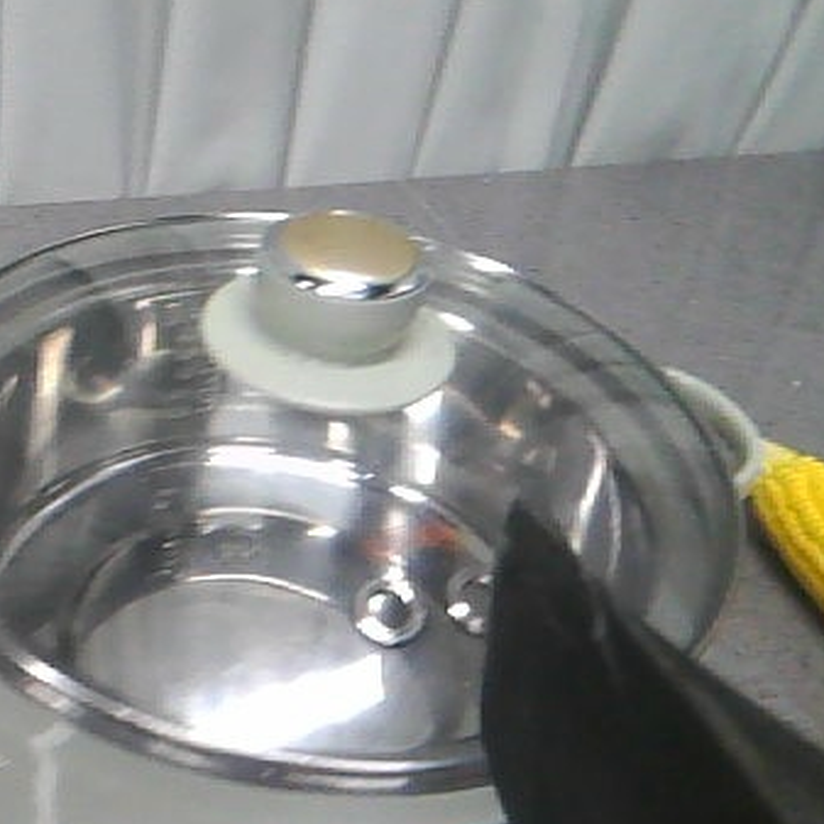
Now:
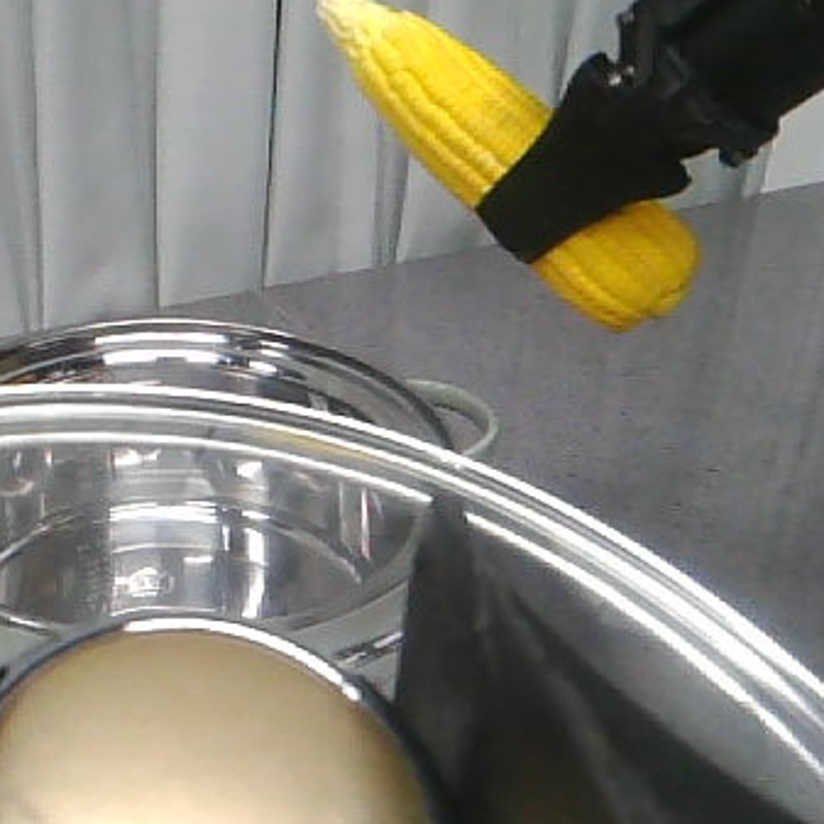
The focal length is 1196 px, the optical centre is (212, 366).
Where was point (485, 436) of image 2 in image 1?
[750, 465]
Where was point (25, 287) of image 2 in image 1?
[132, 143]
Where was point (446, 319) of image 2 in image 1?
[629, 248]
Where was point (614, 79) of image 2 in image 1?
moved
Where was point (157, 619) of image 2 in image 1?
moved
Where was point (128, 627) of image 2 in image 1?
moved
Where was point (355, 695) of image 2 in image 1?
moved
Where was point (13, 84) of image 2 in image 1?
out of view
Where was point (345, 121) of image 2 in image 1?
out of view
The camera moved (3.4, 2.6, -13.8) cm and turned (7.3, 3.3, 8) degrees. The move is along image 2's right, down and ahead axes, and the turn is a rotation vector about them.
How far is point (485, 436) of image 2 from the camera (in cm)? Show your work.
In image 1: (750, 465)
Lens distortion: small
With the camera's turn undone = (750, 465) rotated by (-7.3, -3.3, -8) degrees = (695, 545)
Disparity in x = 695 - 485 = 210 px
Pixels from centre = 695 - 212 = 483 px
Depth = (focal length * move right - pixels from centre * move ahead) / disparity = (1196 * 3.4 - 483 * (-13.8)) / 210 = (4066.4 - (-6665.4)) / 210 = 10731.8 / 210 = 51.1 cm
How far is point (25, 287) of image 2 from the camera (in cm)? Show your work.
In image 1: (132, 143)
Lens distortion: small
With the camera's turn undone = (132, 143) rotated by (-7.3, -3.3, -8) degrees = (45, 314)
Disparity in y = 314 - 287 = 27 px
Pixels from centre = 314 - 366 = -52 px
Depth = (focal length * move down - pixels from centre * move ahead) / disparity = (1196 * 2.6 - (-52) * (-13.8)) / 27 = (3109.6 - 717.6) / 27 = 2392 / 27 = 88.6 cm
